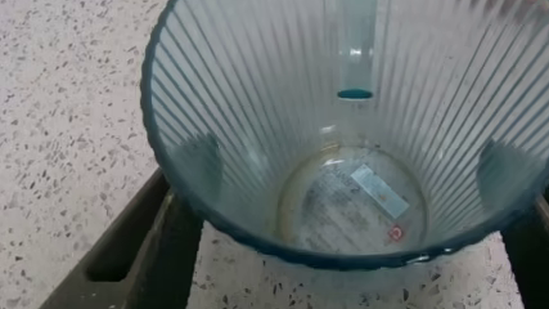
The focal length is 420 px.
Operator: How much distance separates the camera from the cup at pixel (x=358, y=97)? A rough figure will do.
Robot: 16 centimetres
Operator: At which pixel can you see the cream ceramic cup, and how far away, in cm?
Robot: Not in this picture
